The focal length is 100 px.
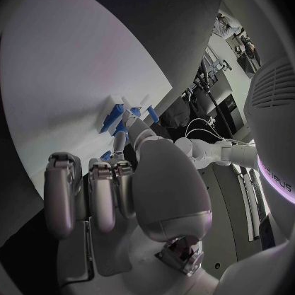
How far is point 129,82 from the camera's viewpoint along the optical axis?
0.124 meters

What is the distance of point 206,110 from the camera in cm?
149.9

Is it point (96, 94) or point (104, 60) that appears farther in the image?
point (96, 94)

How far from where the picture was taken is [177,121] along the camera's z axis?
1543 millimetres

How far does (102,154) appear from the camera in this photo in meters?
0.300

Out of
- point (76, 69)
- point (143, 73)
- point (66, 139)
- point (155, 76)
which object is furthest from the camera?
point (155, 76)

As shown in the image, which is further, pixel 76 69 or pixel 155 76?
pixel 155 76

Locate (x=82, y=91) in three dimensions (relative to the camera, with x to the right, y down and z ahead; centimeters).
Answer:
(-6.1, -4.4, 7.1)

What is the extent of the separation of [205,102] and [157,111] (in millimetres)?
1433

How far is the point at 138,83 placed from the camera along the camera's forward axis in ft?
0.465

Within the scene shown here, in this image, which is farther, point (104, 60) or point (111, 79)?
point (111, 79)

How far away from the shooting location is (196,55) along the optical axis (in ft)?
0.732

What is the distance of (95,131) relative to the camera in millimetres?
152

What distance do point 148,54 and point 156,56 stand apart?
0.084 ft

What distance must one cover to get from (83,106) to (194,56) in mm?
311

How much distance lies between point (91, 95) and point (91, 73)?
0.082 feet

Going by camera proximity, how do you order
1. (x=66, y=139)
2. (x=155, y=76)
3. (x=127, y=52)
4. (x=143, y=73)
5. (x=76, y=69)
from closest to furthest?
(x=76, y=69), (x=127, y=52), (x=66, y=139), (x=143, y=73), (x=155, y=76)

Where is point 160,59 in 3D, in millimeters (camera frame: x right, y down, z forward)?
(24, -116, 133)

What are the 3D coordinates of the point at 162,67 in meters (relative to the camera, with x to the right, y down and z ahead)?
(0.031, -0.123, 0.159)

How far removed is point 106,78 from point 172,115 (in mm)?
1510

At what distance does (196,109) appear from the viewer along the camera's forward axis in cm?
244.7

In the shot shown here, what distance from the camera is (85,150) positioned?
0.174 m

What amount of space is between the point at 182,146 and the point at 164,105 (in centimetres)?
24.1
